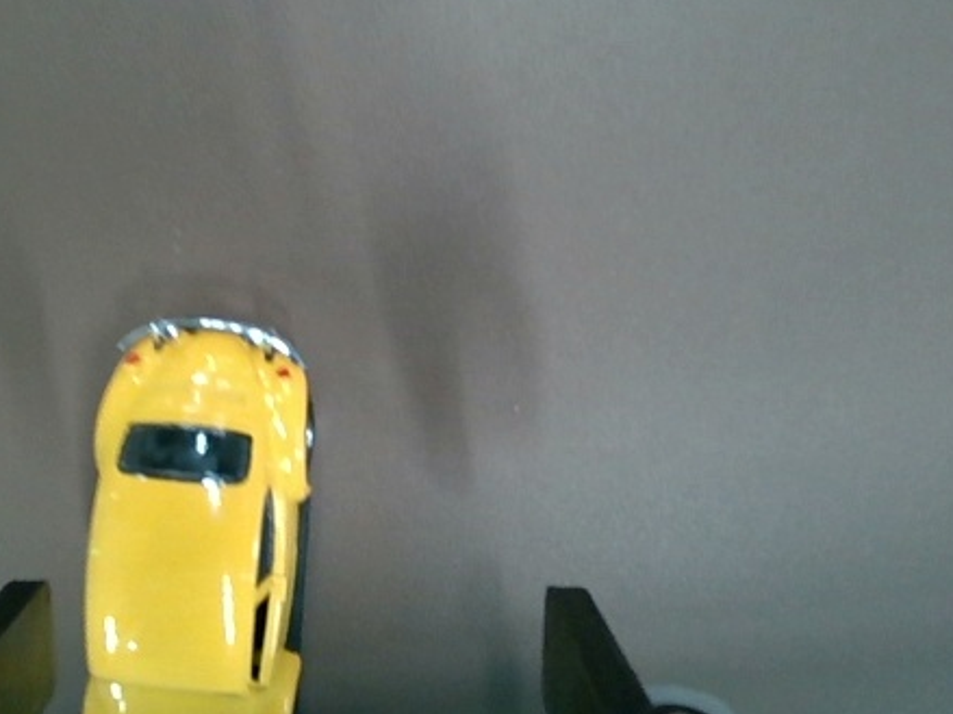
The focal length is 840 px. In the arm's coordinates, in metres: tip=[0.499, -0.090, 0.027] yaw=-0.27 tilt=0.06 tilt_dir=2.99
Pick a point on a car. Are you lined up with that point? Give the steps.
Car: at (196, 569)
Where the gripper would land: (322, 538)
Gap right in the picture ≈ -0.022 m
Gap up in the picture ≈ 0.006 m (as if seen from straight overhead; perspective puts the point's pixel below the landing spot)
Picture right, in the arm's axes = (cos(yaw), sin(yaw)) = (cos(-0.27), sin(-0.27)) = (0.964, -0.267)
Picture up, in the arm's axes = (-sin(yaw), cos(yaw)) = (0.267, 0.964)
Move = gap right × picture right + gap up × picture up = -0.022 × (0.964, -0.267) + 0.006 × (0.267, 0.964) = (-0.020, 0.012) m
Target = tip + move = (0.499, -0.090) + (-0.020, 0.012) = (0.479, -0.078) m
Distance to move = √((-0.020)² + 0.012²) = 0.023 m
Lined up (within 0.02 m)? 0.023 ≥ 0.02, so no
